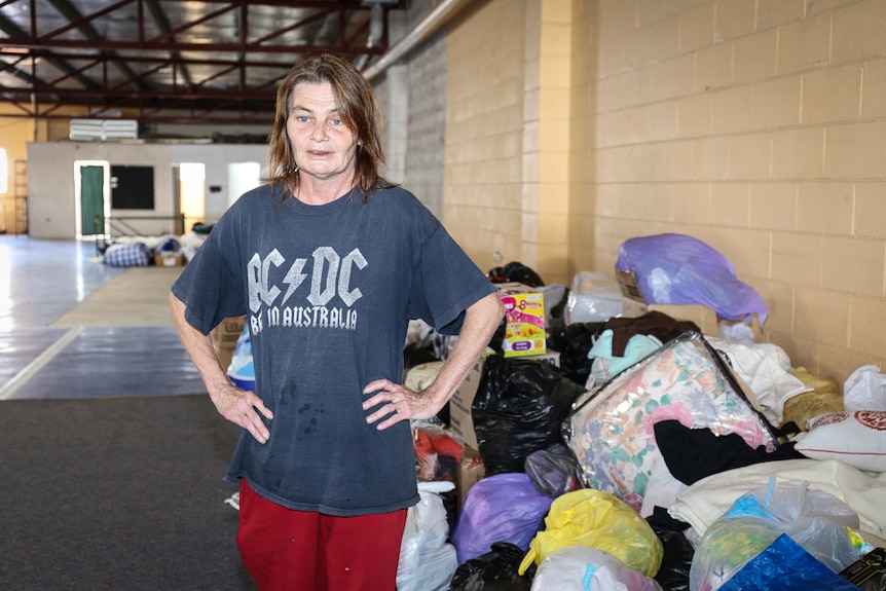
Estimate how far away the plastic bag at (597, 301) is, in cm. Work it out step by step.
Edges: (566, 305), (623, 305)
Actual size ≈ 29.7 cm
Size in pixels = 623 − 566 = 57 px
Focal length ≈ 910 px
Depth = focal length × actual size / size in pixels = 910 × 29.7 / 57 = 474.2 cm
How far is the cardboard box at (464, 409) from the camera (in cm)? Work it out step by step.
Edges: (479, 358), (473, 450)
Actual size ≈ 37.1 cm
Size in pixels = √((479 − 473)² + (450 − 358)²) = 92 px
Depth = focal length × actual size / size in pixels = 910 × 37.1 / 92 = 367.0 cm
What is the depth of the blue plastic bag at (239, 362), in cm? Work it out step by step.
Edges: (244, 326), (249, 391)
Actual size ≈ 33.2 cm
Size in pixels = √((249 − 244)² + (391 − 326)²) = 65 px
Depth = focal length × actual size / size in pixels = 910 × 33.2 / 65 = 464.8 cm
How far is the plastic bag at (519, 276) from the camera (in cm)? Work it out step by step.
Edges: (487, 275), (543, 281)
Actual size ≈ 33.8 cm
Size in pixels = √((543 − 487)² + (281 − 275)²) = 56 px
Depth = focal length × actual size / size in pixels = 910 × 33.8 / 56 = 549.2 cm
